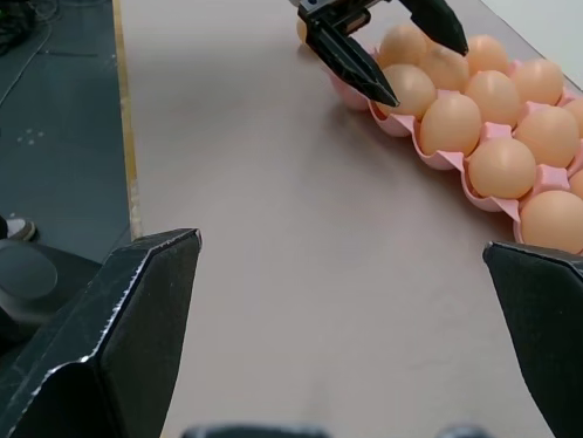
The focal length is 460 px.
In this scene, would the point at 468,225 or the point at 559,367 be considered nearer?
the point at 559,367

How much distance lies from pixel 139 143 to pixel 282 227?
0.444 ft

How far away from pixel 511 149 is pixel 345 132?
12.7 centimetres

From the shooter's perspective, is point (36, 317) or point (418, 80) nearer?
point (418, 80)

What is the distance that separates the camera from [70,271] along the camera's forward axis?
454mm

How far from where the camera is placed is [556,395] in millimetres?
75

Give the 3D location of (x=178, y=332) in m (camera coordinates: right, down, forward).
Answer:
(-0.021, 0.021, 0.087)

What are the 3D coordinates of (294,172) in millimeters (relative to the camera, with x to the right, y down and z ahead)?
(2, -33, 328)

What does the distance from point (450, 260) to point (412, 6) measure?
0.606 ft

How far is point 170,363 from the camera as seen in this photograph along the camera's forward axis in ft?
0.266

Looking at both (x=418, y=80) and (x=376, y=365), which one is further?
(x=418, y=80)

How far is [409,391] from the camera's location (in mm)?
224

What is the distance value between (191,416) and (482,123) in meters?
0.256

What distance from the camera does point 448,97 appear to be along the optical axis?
302 mm

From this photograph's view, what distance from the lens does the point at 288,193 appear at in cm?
31.4

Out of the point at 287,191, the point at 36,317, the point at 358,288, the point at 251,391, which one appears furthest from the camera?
the point at 36,317

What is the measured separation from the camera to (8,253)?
42.5 centimetres

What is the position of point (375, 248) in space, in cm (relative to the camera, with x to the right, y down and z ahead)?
(5.2, 1.8, 28.3)

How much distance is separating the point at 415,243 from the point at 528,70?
166mm

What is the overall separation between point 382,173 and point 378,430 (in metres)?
0.176

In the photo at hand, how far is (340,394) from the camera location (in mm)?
224

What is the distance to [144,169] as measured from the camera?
33.1 cm

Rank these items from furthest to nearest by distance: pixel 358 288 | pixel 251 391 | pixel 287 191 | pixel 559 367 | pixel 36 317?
pixel 36 317, pixel 287 191, pixel 358 288, pixel 251 391, pixel 559 367
